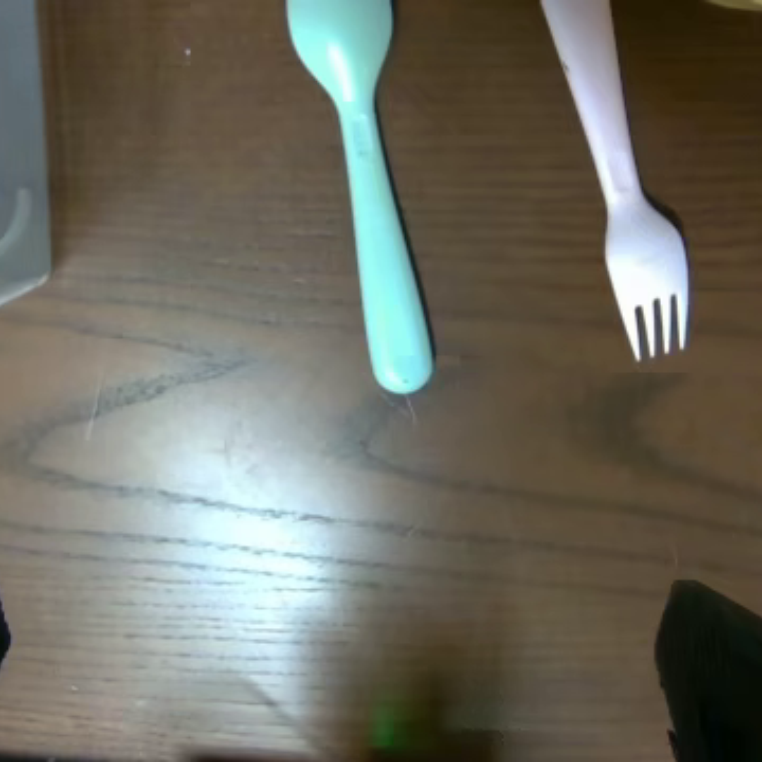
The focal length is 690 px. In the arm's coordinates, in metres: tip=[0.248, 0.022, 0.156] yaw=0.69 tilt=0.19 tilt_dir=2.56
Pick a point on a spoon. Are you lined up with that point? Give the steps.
Spoon: pixel (398, 352)
Where the gripper would land: (348, 362)
Gap right in the picture ≈ 0.019 m
Gap up in the picture ≈ 0.005 m
Picture right, in the arm's axes = (cos(yaw), sin(yaw)) = (cos(0.69), sin(0.69)) = (0.771, 0.637)
Picture up, in the arm's axes = (-sin(yaw), cos(yaw)) = (-0.637, 0.771)
Move = gap right * picture right + gap up * picture up = 0.019 * (0.771, 0.637) + 0.005 * (-0.637, 0.771) = (0.011, 0.016) m
New position = tip + move = (0.248, 0.022) + (0.011, 0.016) = (0.259, 0.038) m
Distance to move = sqrt(0.011^2 + 0.016^2) = 0.019 m
Lined up (within 0.02 m)? 0.019 < 0.02, so yes
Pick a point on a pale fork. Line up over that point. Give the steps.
Pale fork: pixel (648, 255)
Where the gripper would land: (348, 362)
Gap right in the picture ≈ 0.101 m
Gap up in the picture ≈ 0.042 m
Picture right, in the arm's axes = (cos(yaw), sin(yaw)) = (cos(0.69), sin(0.69)) = (0.771, 0.637)
Picture up, in the arm's axes = (-sin(yaw), cos(yaw)) = (-0.637, 0.771)
Move = gap right * picture right + gap up * picture up = 0.101 * (0.771, 0.637) + 0.042 * (-0.637, 0.771) = (0.051, 0.097) m
New position = tip + move = (0.248, 0.022) + (0.051, 0.097) = (0.299, 0.119) m
Distance to move = sqrt(0.051^2 + 0.097^2) = 0.110 m
Lined up before moving (within 0.02 m)? 0.110 >= 0.02, so no
